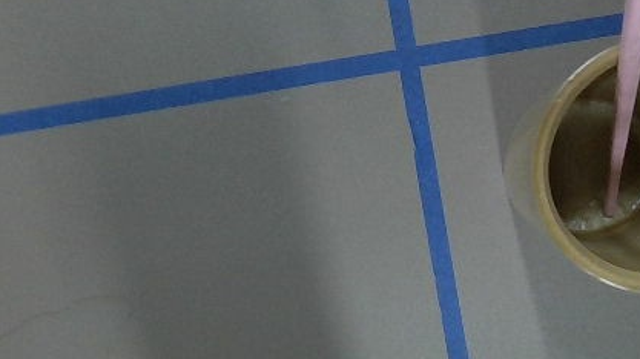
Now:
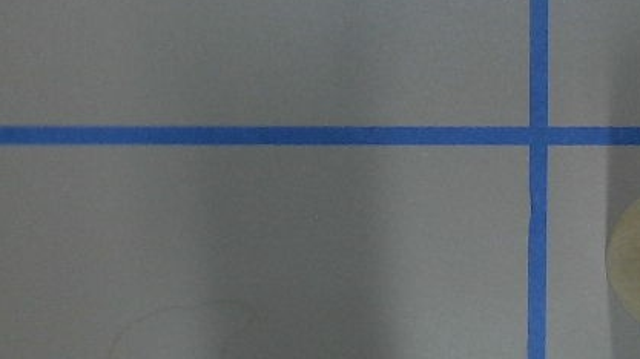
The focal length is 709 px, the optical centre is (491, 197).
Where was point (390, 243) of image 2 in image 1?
[267, 204]
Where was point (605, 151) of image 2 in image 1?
[483, 63]
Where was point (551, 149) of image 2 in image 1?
[424, 71]
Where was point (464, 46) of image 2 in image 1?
out of view
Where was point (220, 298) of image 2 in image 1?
[92, 296]
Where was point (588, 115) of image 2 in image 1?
[459, 27]
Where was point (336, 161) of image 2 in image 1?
[190, 125]
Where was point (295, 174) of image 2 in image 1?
[147, 146]
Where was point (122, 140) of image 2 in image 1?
out of view
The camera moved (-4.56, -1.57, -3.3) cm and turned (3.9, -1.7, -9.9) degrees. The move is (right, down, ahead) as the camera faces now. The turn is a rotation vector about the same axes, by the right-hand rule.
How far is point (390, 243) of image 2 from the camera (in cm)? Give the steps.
In image 1: (267, 204)
Lens distortion: small
With the camera's turn undone = (267, 204) rotated by (-3.9, 1.7, 9.9) degrees = (288, 215)
Shift in x = 288 − 390 = -102 px
Pixels from centre = 288 − 491 = -203 px
Depth = (focal length × move right − pixels from centre × move ahead) / shift = (709 × (-4.56) − (-203) × (-3.3)) / (-102) = (-3233.04 − 669.9) / (-102) = -3902.94 / (-102) = 38.3 cm
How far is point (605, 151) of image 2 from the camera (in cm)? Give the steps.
In image 1: (483, 63)
Lens distortion: small
With the camera's turn undone = (483, 63) rotated by (-3.9, 1.7, 9.9) degrees = (523, 115)
Shift in x = 523 − 605 = -82 px
Pixels from centre = 523 − 491 = 32 px
Depth = (focal length × move right − pixels from centre × move ahead) / shift = (709 × (-4.56) − 32 × (-3.3)) / (-82) = (-3233.04 − (-105.6)) / (-82) = -3127.44 / (-82) = 38.1 cm
